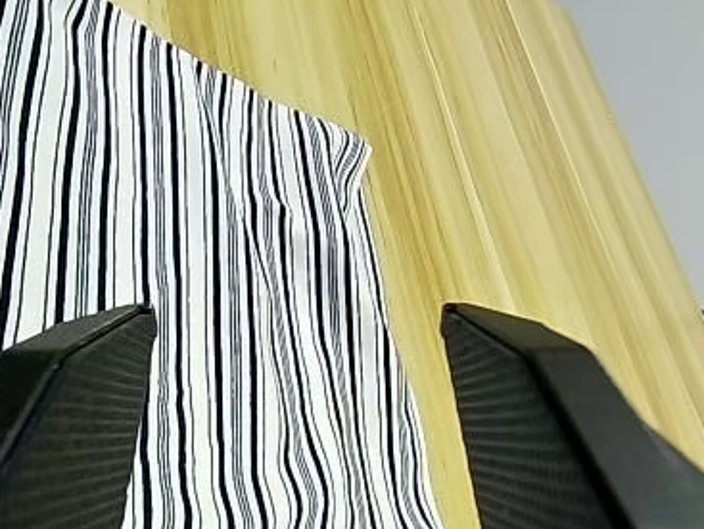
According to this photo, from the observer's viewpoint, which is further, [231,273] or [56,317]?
[231,273]

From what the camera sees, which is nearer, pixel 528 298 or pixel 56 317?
pixel 56 317

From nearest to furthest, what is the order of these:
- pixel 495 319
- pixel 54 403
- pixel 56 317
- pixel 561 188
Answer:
pixel 54 403, pixel 495 319, pixel 56 317, pixel 561 188

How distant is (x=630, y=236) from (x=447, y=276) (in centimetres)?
39.3

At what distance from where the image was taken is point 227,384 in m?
0.238

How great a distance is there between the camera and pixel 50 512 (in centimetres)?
6.3

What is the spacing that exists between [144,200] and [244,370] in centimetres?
8.6

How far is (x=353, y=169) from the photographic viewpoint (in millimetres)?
371

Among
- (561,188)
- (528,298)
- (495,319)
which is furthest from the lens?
(561,188)

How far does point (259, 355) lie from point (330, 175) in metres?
0.136

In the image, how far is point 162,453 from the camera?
20.6cm

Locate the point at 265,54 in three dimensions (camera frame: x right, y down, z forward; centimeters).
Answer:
(-5.4, -13.0, 36.2)

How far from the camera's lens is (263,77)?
0.350m

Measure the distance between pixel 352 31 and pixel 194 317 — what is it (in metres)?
0.299

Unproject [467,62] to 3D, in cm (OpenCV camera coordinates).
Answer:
(11.1, -19.6, 58.3)

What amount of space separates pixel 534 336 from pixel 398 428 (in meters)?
0.226

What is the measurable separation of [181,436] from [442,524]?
0.475 feet

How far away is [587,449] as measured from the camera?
6.2 cm

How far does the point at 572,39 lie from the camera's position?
2.954ft

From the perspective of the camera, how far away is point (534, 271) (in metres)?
0.486

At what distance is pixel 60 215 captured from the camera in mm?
216

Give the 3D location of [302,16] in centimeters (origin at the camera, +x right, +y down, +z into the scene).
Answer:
(-3.5, -17.3, 41.1)

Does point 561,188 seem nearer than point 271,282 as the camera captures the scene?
No
